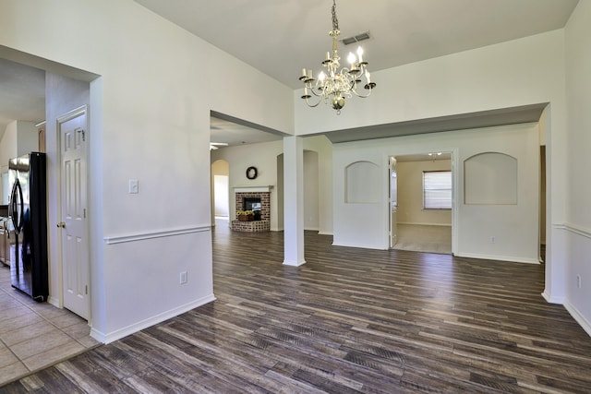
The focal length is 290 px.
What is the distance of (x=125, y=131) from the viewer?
8.39 feet

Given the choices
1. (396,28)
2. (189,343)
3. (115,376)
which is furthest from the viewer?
(396,28)

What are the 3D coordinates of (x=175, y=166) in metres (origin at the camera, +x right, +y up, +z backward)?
(-1.24, 0.32, -2.99)

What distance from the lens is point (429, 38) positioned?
3.33 meters

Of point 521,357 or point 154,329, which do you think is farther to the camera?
point 154,329

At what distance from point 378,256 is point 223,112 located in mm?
4027

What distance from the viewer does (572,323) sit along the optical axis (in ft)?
8.96

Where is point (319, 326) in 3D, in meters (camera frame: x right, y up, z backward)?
(0.23, -1.23, -2.73)

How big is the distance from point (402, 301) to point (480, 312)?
770 mm

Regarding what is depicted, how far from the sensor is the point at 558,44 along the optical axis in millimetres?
3205

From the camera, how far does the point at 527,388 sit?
183 cm

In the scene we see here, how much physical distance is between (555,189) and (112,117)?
4.61 m

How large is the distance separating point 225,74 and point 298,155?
6.20 feet

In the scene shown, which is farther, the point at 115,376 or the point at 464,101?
the point at 464,101

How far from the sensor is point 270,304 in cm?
329

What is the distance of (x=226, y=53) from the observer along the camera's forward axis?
3.60m

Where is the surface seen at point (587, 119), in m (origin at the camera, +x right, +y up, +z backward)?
(2.63, 0.70, -2.59)

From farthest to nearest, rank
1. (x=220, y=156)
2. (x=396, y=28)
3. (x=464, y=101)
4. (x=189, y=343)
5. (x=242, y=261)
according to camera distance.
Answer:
1. (x=220, y=156)
2. (x=242, y=261)
3. (x=464, y=101)
4. (x=396, y=28)
5. (x=189, y=343)

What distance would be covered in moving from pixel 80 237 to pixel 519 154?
6.75 m

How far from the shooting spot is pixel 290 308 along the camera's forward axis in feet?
10.4

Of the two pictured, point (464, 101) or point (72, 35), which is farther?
point (464, 101)

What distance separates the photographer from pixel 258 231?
9.51 meters

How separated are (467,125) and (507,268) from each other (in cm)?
258
